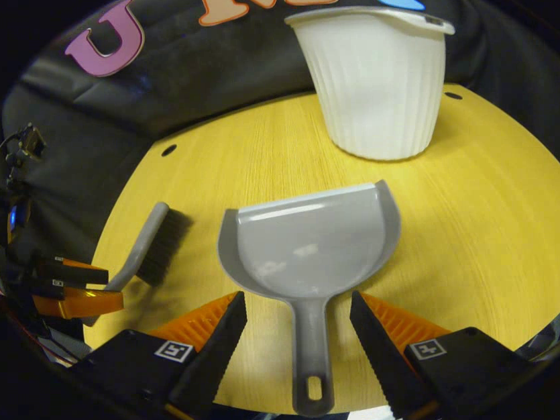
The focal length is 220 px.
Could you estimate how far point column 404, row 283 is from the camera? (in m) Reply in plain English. Point column 404, row 283 is at a depth of 0.176 m.
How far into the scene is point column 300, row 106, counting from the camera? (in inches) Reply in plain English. Point column 300, row 106 sits 18.8 in from the camera.
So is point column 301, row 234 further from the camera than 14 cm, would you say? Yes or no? Yes.
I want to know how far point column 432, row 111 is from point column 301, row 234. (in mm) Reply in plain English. The 3D distance between point column 432, row 111 and point column 301, row 234 comes to 254 mm.
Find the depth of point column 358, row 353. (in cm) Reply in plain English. Along the camera's viewing axis, point column 358, row 353 is 14.6 cm out.
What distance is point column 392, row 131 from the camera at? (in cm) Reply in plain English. Relative to the camera, point column 392, row 131 sits at a depth of 23.1 cm.
